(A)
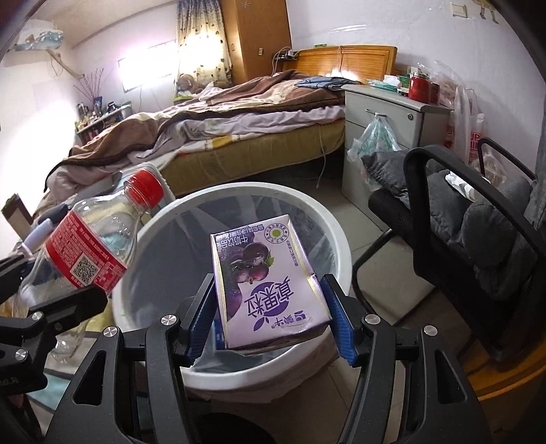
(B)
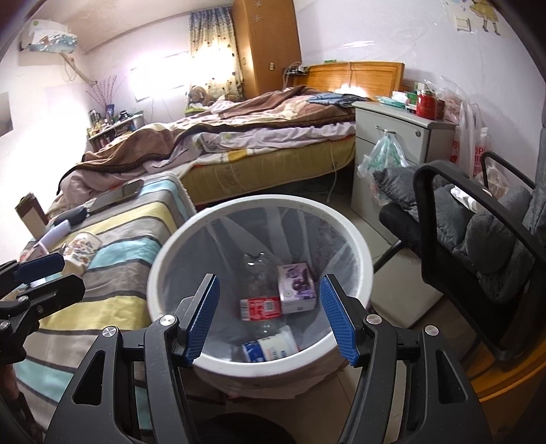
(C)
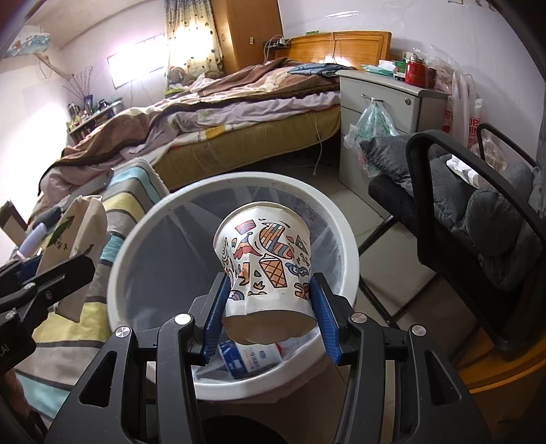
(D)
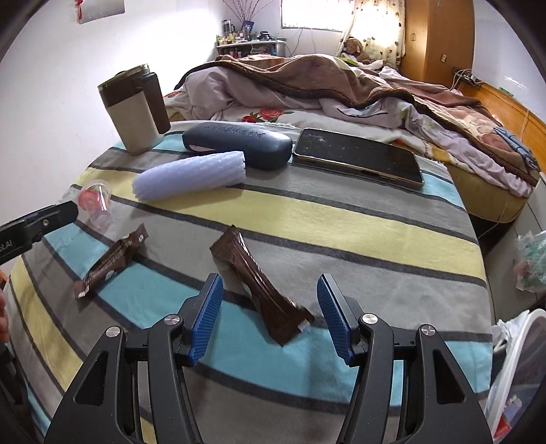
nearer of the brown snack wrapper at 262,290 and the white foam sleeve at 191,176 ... the brown snack wrapper
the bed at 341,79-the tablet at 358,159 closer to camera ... the tablet
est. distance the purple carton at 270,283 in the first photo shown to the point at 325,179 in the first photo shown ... 1050 mm
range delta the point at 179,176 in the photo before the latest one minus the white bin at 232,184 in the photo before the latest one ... 500 mm
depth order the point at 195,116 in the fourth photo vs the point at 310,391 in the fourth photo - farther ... the point at 195,116 in the fourth photo
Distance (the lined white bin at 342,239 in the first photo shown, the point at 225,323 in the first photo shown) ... 131 mm
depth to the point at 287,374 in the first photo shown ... 110 mm
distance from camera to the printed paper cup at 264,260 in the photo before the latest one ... 102 mm
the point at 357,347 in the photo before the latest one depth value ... 62 mm
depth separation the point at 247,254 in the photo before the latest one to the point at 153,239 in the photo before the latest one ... 119 mm
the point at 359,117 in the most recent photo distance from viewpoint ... 537 mm
